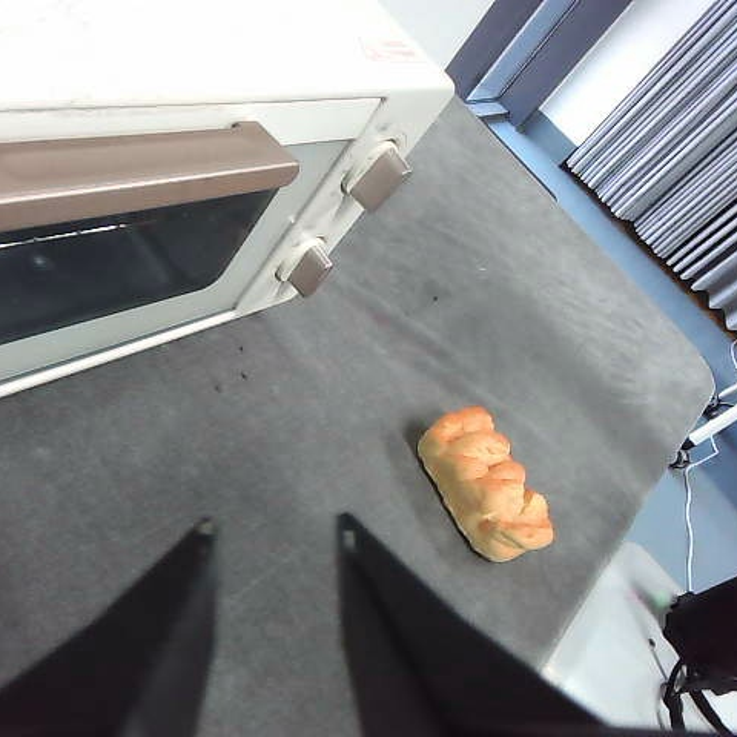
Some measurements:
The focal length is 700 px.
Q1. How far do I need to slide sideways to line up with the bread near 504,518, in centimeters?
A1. It's 14.4 cm right.

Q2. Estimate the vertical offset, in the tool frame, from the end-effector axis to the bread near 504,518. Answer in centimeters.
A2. Go 17.6 cm down.

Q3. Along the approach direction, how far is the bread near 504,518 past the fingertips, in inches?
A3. Looks like 11.1 in.

